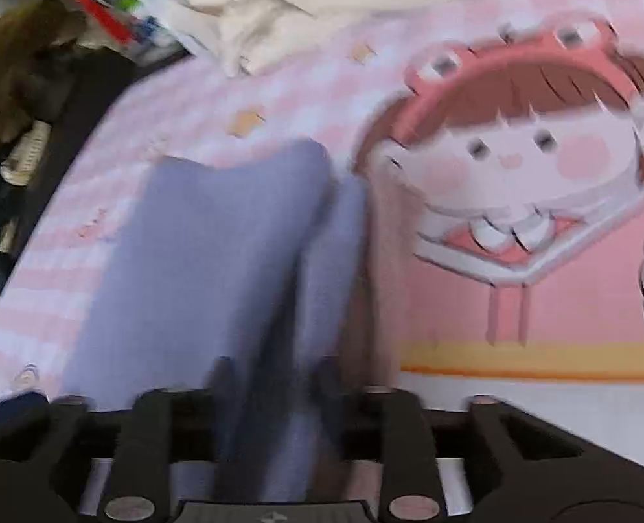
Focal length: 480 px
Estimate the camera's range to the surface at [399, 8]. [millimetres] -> About 339 mm.
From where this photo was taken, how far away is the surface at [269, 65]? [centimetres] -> Looks like 41.7 cm.
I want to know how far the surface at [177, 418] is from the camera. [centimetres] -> Maybe 8.7 cm.
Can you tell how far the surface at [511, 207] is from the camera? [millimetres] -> 213 mm or so.
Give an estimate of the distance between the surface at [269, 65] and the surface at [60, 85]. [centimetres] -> Around 38.2 cm, point to point.
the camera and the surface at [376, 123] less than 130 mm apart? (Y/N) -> N.
